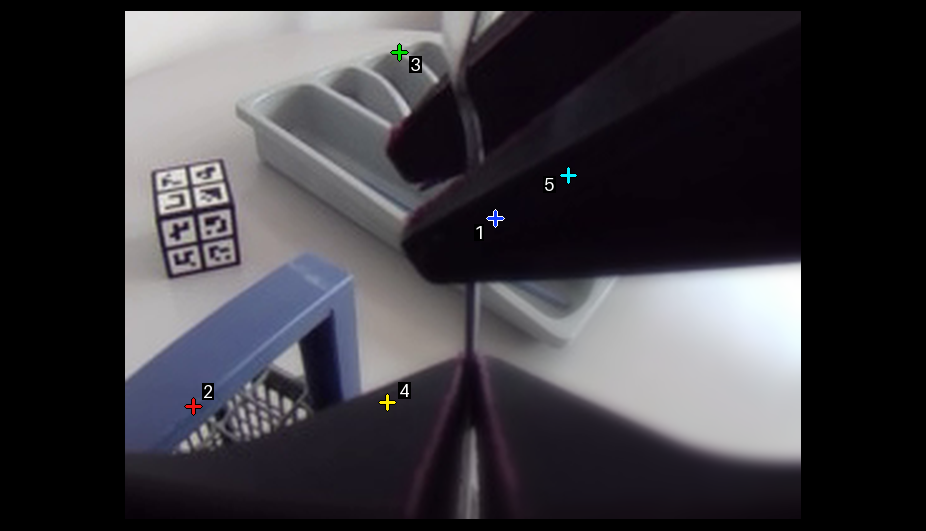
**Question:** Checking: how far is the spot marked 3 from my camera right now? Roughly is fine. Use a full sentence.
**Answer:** Relative to the camera, the spot marked 3 sits at a depth of 61 centimeters.

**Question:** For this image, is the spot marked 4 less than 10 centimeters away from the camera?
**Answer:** Yes

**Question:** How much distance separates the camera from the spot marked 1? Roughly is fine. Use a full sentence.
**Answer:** The spot marked 1 lies at roughly 8 centimeters from the camera.

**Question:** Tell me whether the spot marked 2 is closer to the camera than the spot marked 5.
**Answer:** No

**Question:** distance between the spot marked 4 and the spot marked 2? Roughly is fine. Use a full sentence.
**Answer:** The estimated distance from the spot marked 2 to the spot marked 4 is 5 centimeters.

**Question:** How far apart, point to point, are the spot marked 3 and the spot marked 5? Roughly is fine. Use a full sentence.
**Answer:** The actual distance between the spot marked 3 and the spot marked 5 is close to 60 centimeters.

